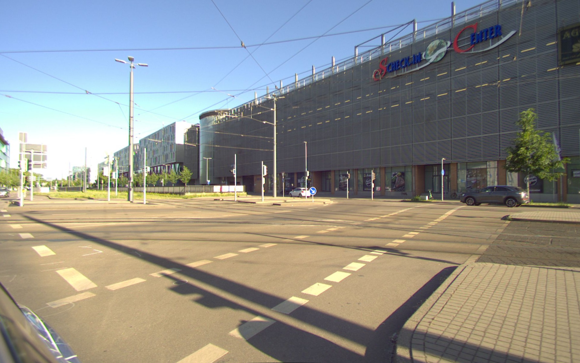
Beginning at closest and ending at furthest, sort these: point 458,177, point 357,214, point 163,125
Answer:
point 357,214 < point 163,125 < point 458,177

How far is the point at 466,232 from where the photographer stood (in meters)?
9.67

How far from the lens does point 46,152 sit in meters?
27.8

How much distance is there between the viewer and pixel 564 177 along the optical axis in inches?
1223

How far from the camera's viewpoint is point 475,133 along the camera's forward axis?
37.1 meters

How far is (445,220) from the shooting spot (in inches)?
509

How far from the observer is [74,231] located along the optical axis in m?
9.95

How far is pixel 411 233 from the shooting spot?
9328mm

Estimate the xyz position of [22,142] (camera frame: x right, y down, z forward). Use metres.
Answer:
(-23.36, -3.28, 26.78)

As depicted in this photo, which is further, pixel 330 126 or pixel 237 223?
pixel 330 126

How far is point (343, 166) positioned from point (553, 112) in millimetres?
28813

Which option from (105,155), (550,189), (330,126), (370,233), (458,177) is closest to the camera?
(370,233)

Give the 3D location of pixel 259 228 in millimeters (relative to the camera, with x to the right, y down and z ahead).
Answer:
(-919, 1623, 10513)

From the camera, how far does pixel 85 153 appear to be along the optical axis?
61.5 meters

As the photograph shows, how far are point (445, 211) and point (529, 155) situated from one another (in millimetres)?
14946

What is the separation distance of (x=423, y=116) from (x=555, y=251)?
130 ft

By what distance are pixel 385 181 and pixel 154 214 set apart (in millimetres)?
38744

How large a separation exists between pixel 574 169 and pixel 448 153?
485 inches

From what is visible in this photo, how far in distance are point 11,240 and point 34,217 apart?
8.08 meters

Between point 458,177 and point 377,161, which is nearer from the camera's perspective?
point 458,177

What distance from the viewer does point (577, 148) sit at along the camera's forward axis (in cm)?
2993

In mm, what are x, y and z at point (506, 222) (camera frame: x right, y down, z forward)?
(8899, 1648, 12143)

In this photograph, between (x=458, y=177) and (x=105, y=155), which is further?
(x=458, y=177)
